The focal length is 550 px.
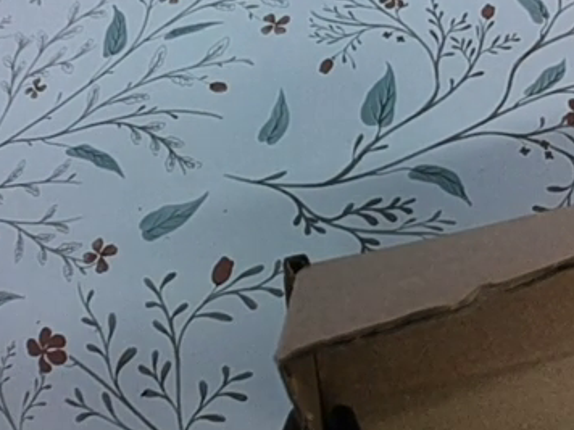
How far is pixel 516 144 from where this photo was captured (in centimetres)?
21.1

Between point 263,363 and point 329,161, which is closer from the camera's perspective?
point 263,363

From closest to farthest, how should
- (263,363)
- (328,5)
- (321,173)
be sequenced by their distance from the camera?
(263,363) < (321,173) < (328,5)

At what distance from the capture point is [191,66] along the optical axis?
24.8 cm

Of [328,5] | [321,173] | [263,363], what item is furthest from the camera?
[328,5]

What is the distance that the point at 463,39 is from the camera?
232 mm

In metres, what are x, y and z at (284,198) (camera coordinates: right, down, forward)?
(-0.001, -0.006, 0.219)

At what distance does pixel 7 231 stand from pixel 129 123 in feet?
0.253

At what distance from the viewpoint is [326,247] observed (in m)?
0.209

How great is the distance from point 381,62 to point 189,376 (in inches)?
6.08

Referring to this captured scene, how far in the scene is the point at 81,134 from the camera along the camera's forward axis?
0.804 feet

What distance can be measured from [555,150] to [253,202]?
12.6 cm

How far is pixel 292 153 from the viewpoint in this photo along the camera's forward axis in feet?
0.737

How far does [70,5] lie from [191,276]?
0.579 feet

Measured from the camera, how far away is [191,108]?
240 mm

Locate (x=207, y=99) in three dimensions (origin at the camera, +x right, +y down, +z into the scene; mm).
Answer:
(-36, -52, 241)

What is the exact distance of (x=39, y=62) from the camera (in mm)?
266

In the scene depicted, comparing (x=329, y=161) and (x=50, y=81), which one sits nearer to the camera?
(x=329, y=161)

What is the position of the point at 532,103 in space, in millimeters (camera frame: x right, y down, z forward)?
(105, -46, 215)

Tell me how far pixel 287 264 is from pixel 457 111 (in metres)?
0.096

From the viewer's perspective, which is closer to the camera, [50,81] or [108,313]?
[108,313]

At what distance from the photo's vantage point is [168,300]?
0.211 metres

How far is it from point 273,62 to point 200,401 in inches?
5.86
